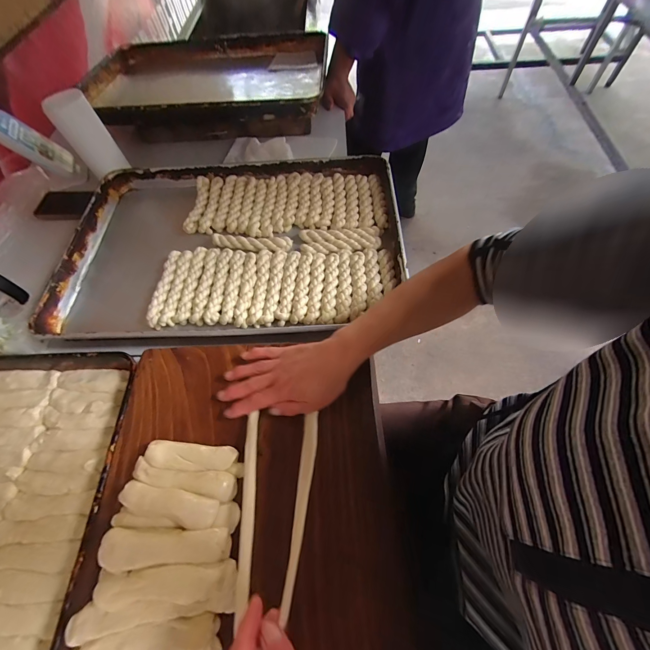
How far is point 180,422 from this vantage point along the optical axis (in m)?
0.39

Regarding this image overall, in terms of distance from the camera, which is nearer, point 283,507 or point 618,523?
point 618,523

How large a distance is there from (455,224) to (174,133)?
4.675 ft

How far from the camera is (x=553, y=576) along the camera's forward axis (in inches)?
7.40

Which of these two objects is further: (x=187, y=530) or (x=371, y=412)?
(x=371, y=412)

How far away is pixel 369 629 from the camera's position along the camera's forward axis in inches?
11.88

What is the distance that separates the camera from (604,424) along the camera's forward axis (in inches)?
7.35

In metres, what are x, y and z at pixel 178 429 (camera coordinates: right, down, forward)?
(-0.186, 0.133, 0.389)

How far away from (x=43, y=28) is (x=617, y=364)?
1404mm

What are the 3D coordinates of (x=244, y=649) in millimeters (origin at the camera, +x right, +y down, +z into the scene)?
(-61, 245, 232)

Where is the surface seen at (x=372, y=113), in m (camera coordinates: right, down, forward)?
(0.156, -0.703, 1.018)

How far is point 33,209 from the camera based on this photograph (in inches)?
26.28

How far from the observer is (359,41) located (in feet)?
2.44

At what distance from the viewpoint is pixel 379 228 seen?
0.58 metres

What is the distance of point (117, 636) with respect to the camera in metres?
0.29

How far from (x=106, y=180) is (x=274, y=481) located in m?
0.70

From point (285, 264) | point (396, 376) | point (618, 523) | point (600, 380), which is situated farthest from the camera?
point (396, 376)

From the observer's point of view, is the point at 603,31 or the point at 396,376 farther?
the point at 603,31

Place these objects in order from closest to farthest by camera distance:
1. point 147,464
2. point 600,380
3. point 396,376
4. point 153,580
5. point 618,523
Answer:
point 618,523 < point 600,380 < point 153,580 < point 147,464 < point 396,376

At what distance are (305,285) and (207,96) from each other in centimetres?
78.9

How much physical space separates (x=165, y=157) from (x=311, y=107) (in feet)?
1.38

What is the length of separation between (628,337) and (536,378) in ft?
3.93

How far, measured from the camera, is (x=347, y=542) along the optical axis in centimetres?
34.4
